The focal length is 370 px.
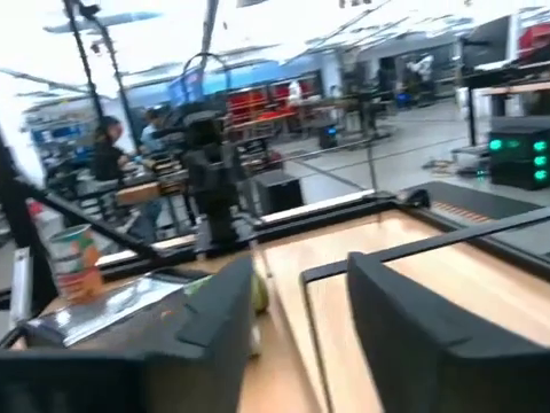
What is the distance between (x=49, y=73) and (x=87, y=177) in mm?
2159

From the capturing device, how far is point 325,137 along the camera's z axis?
16.536 ft

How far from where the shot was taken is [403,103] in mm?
5049

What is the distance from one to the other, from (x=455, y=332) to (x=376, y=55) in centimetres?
540.7

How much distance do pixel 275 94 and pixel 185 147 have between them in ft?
14.78

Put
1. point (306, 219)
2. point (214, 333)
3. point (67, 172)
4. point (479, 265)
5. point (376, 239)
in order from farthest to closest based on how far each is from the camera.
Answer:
point (67, 172) → point (306, 219) → point (376, 239) → point (479, 265) → point (214, 333)

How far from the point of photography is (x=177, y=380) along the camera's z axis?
3.9 cm

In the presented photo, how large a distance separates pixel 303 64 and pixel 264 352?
16.050 feet

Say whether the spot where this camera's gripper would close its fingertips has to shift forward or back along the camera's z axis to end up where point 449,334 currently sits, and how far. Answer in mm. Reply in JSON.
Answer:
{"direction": "back", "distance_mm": 48}

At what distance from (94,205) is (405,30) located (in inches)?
178.86

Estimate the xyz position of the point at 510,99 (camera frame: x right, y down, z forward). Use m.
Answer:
(2.261, -1.028, 3.595)

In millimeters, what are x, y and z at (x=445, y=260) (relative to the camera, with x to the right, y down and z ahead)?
(244, 78, 538)

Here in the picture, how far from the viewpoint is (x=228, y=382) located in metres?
0.07

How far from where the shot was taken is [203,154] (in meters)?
0.59

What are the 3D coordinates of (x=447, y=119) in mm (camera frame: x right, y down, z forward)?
(2256, -1131, 4909)

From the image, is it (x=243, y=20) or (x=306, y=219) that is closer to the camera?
(x=306, y=219)

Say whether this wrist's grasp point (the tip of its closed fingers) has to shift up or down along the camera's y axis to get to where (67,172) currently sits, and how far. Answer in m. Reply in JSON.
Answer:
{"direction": "up", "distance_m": 0.257}

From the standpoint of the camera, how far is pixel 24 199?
2.121ft

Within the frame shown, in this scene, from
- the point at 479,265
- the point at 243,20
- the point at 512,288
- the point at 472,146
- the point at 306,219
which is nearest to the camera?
the point at 512,288

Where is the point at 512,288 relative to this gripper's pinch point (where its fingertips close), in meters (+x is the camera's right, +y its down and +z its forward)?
(0.272, 0.078, 0.333)

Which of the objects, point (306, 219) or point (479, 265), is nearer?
point (479, 265)

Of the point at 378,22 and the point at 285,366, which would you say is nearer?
the point at 285,366

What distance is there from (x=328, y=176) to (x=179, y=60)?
2275 millimetres

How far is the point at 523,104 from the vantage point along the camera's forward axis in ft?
11.27

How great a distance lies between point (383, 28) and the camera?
483.7cm

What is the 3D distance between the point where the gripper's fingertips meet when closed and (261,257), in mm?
588

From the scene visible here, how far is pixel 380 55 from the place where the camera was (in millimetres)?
4918
